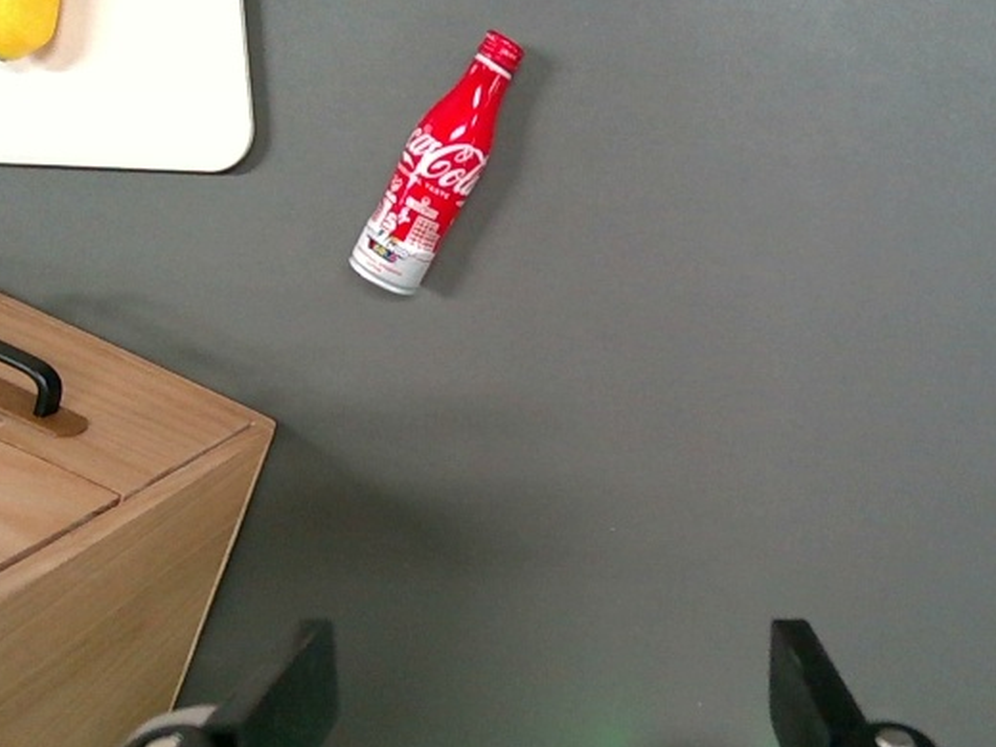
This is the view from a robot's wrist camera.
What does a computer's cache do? It keeps frequently used data close at hand so it can be accessed faster.
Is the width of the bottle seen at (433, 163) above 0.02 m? yes
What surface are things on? A plain grey surface
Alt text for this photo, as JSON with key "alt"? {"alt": "A red and white Coca-Cola bottle lying on a grey surface near a wooden box and a white board, with dark gripper fingers at the bottom edge"}
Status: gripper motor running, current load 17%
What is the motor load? The gripper motor load is 17%.
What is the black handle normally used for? Pulling something open
